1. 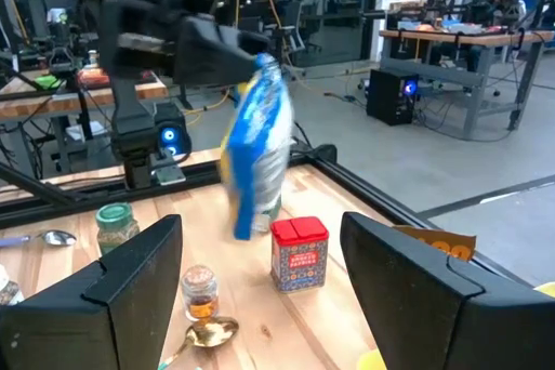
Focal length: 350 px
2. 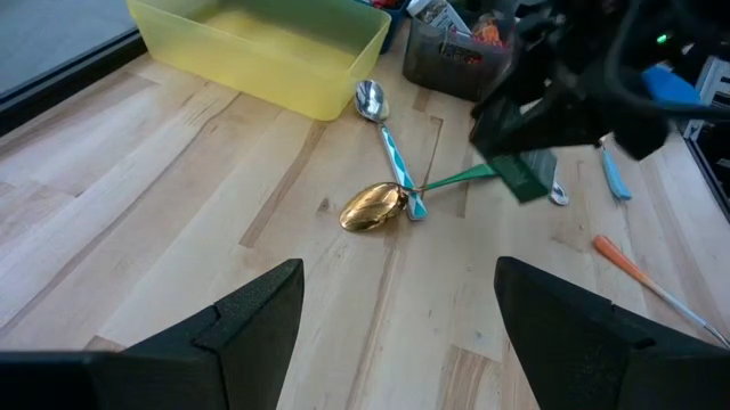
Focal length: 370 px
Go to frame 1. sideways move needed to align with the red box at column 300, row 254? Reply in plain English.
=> 66 millimeters right.
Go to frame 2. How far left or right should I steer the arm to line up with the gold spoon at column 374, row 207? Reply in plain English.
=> Close to 5 millimeters left.
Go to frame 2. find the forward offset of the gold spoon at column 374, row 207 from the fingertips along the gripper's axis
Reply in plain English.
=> The gold spoon at column 374, row 207: 207 millimeters.
